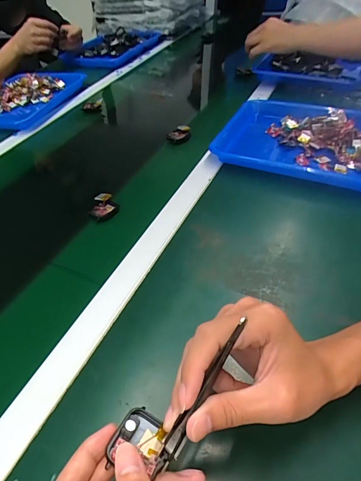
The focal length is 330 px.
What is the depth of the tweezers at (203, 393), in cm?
21.4
